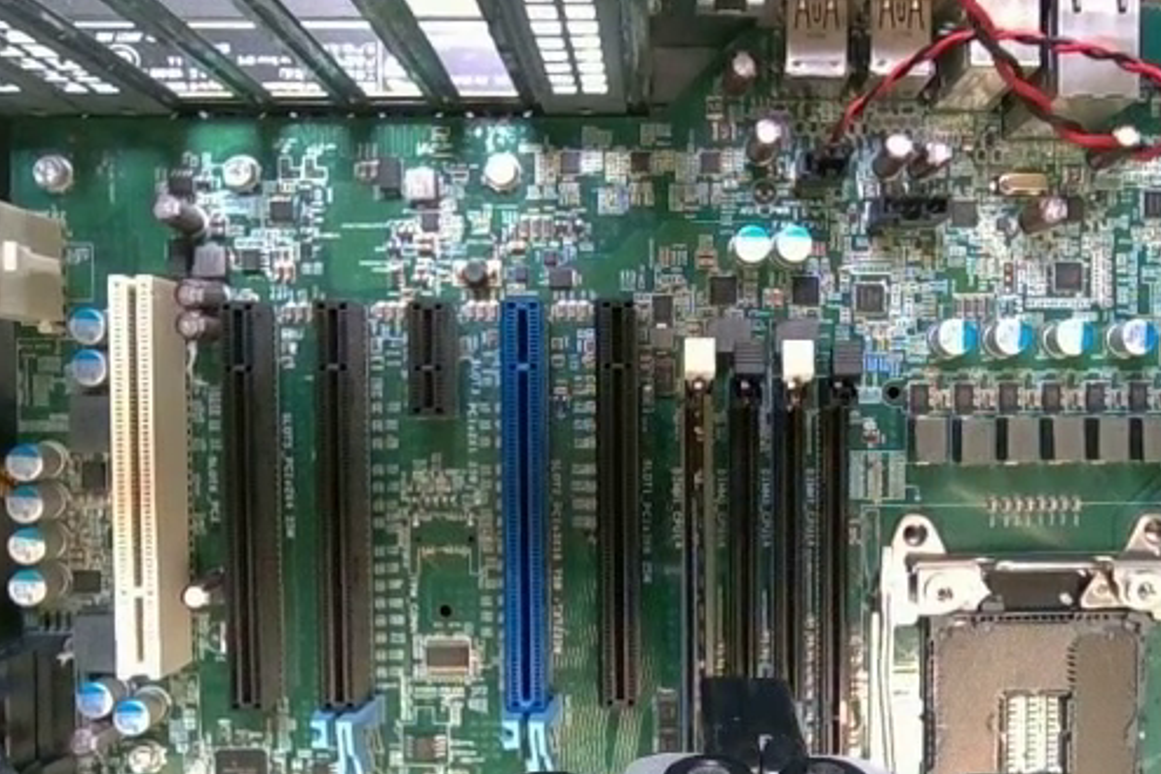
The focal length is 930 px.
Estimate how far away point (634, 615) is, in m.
0.207
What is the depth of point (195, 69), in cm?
18.7
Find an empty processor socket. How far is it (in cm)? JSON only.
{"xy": [1033, 693], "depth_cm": 21.2}
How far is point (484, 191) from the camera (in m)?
0.208
